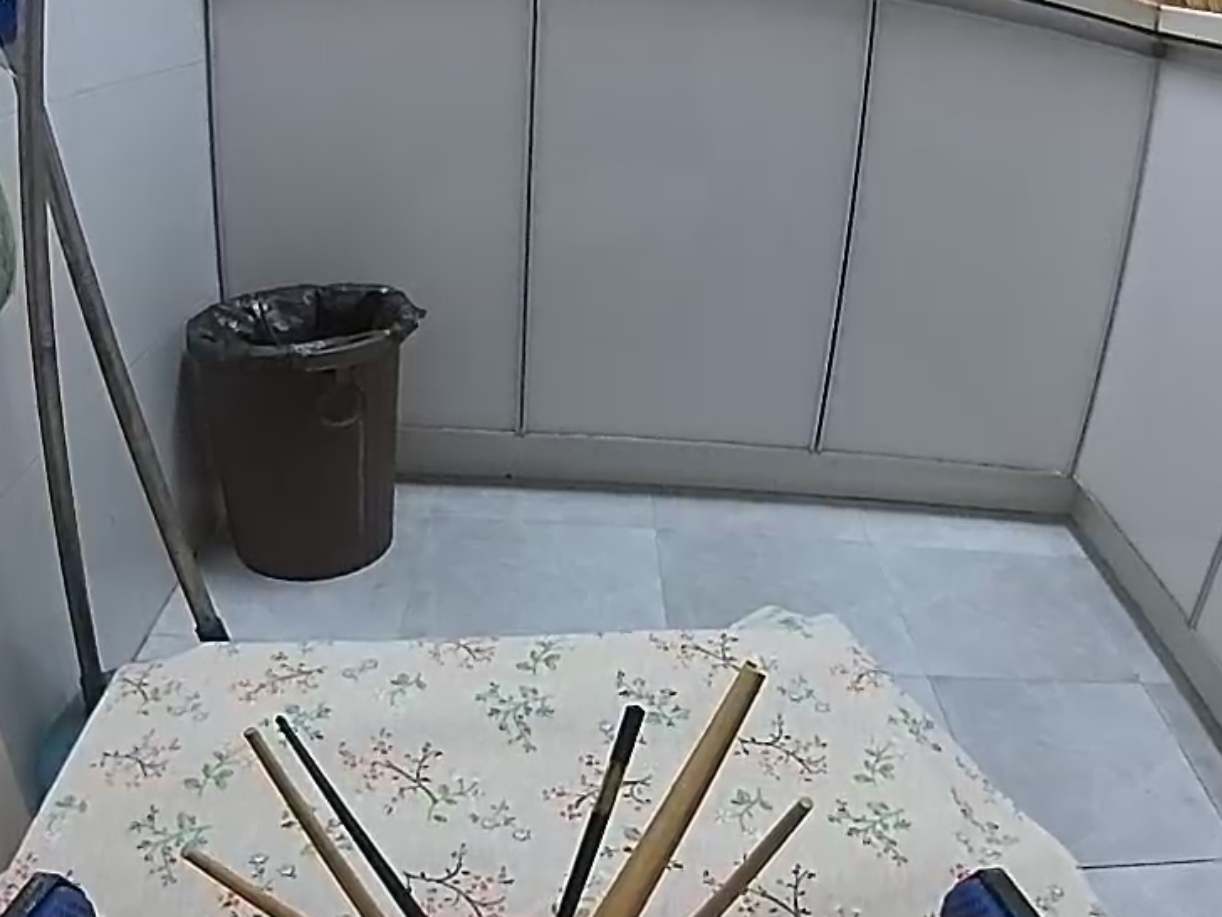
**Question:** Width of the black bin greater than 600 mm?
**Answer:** no

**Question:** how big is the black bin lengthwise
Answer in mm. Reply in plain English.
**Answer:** That's around 374 mm.

